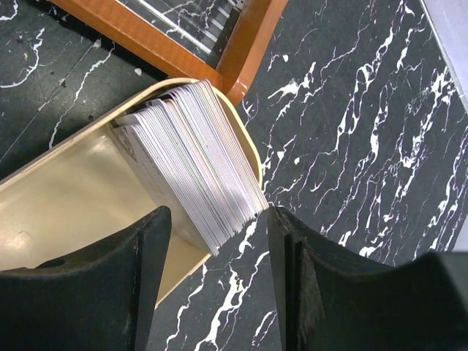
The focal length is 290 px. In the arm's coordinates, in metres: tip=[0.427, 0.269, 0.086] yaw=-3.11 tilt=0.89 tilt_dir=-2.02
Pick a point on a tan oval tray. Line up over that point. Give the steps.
Tan oval tray: pixel (78, 193)
Going straight down, the gripper lands at: (211, 207)
Error right in the picture ≈ -0.062 m
Error up in the picture ≈ 0.004 m
Picture right, in the arm's axes = (cos(yaw), sin(yaw)) = (cos(-3.11), sin(-3.11)) = (-1.000, -0.032)
Picture up, in the arm's axes = (-sin(yaw), cos(yaw)) = (0.032, -1.000)
Move = error right * picture right + error up * picture up = -0.062 * (-1.000, -0.032) + 0.004 * (0.032, -1.000) = (0.062, -0.002) m
Target = tip + move = (0.427, 0.269) + (0.062, -0.002) = (0.489, 0.267) m
Distance to move = sqrt(0.062^2 + (-0.002)^2) = 0.062 m
Lined up before moving (within 0.02 m)? 0.062 >= 0.02, so no
